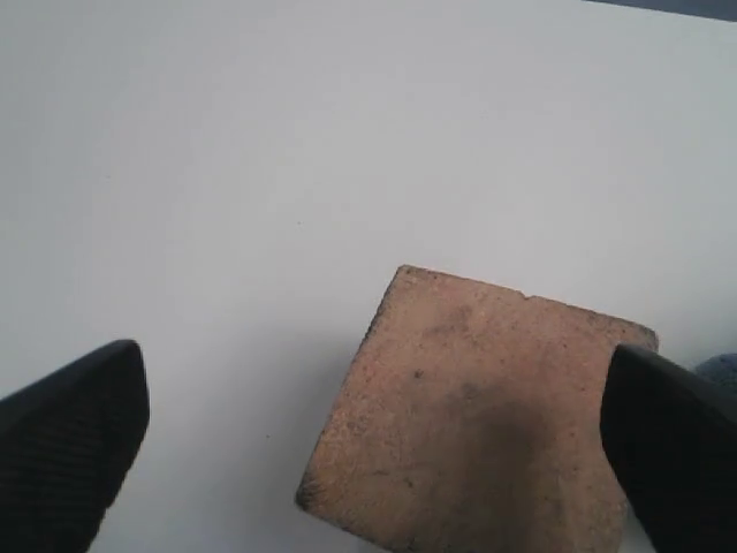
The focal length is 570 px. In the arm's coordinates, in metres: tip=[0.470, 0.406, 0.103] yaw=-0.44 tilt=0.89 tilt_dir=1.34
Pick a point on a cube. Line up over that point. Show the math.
Cube: pixel (471, 426)
Spot straight below the gripper: (397, 438)
Gap right in the image ≈ 0.019 m
Gap up in the image ≈ 0.002 m
Image right, in the arm's axes = (cos(yaw), sin(yaw)) = (cos(-0.44), sin(-0.44)) = (0.905, -0.426)
Image up, in the arm's axes = (-sin(yaw), cos(yaw)) = (0.426, 0.905)
Move = gap right · image right + gap up · image up = 0.019 · (0.905, -0.426) + 0.002 · (0.426, 0.905) = (0.018, -0.006) m
Target = tip + move = (0.470, 0.406) + (0.018, -0.006) = (0.488, 0.400) m
Distance to move = √(0.018² + (-0.006)²) = 0.019 m
Lined up already (within 0.02 m)? 0.019 < 0.02, so yes
